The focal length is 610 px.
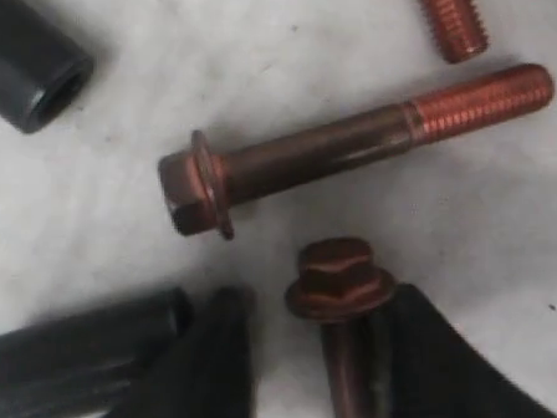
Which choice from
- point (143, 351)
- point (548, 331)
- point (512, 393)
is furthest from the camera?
point (548, 331)

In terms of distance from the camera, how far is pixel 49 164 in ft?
0.38

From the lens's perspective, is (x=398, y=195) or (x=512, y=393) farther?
(x=398, y=195)

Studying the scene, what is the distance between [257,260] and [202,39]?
0.04 metres

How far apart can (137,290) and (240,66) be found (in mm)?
47

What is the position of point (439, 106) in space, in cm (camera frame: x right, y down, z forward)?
(2.9, -1.8, 10.9)

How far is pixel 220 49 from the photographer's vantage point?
0.11 metres

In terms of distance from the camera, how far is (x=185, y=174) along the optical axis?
0.346ft

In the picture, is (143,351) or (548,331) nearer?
(143,351)

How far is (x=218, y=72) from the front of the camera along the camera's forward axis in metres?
0.11

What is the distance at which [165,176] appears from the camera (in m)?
0.11

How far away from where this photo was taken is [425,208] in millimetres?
121

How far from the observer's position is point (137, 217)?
0.385 ft

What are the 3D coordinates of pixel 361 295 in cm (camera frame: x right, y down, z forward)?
(1.4, 1.5, 10.8)

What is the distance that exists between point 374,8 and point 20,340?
0.285 ft

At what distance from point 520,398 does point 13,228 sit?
0.295 ft

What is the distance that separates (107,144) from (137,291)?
0.03m

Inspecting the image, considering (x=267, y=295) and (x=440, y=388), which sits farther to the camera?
(x=267, y=295)

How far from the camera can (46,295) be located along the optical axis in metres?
0.12

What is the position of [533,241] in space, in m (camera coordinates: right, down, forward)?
(0.052, 0.007, 0.123)

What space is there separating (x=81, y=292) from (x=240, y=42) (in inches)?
2.18

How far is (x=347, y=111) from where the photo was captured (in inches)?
4.56

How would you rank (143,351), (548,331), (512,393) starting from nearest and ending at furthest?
(512,393) < (143,351) < (548,331)
